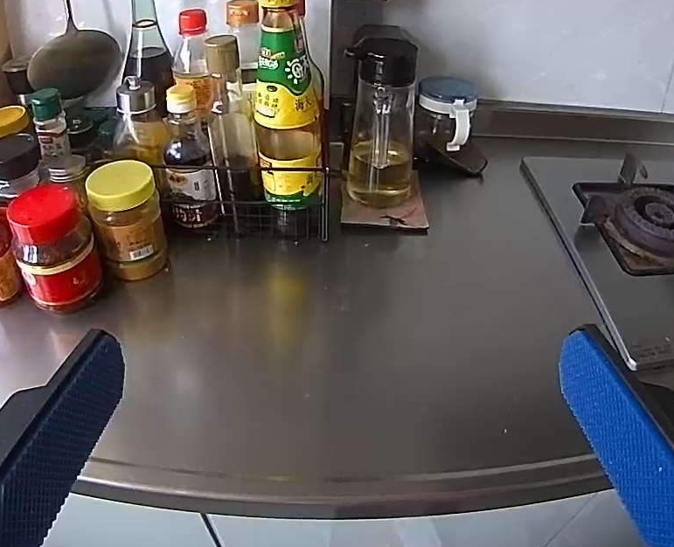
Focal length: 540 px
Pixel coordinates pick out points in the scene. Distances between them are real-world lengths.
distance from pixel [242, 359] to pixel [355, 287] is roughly 143 millimetres
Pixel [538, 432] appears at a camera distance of 419 millimetres.
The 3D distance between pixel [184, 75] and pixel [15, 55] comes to 306 millimetres.
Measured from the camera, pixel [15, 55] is 601 millimetres away.
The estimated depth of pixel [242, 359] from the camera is 476 millimetres.
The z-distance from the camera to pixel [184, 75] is 523 millimetres.
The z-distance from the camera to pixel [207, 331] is 499 millimetres.
